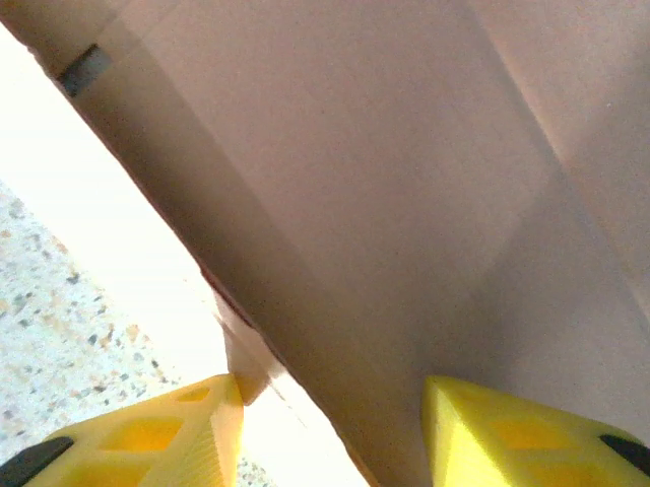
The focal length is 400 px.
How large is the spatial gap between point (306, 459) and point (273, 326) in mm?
37

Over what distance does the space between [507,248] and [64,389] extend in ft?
0.40

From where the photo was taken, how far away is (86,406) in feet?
0.36

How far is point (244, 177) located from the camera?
3.41 inches

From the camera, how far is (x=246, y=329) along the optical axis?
0.09 meters

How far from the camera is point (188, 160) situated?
87mm

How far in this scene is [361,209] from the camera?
0.09 meters

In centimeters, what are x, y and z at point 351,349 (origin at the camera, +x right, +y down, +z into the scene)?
(0.6, 2.5, 9.7)

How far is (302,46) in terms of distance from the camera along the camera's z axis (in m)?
0.08

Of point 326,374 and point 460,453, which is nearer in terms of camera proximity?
point 460,453

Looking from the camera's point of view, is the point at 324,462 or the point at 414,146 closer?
the point at 414,146

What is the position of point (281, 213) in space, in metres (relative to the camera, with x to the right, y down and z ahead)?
(-0.010, -0.008, 0.088)

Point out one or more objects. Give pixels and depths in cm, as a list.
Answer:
- shaded box panel [386, 183]: 8.4 cm

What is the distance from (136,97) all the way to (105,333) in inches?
2.36

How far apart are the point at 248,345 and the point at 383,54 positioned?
6.9 centimetres

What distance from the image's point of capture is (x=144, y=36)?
80mm

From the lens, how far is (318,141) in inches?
3.26
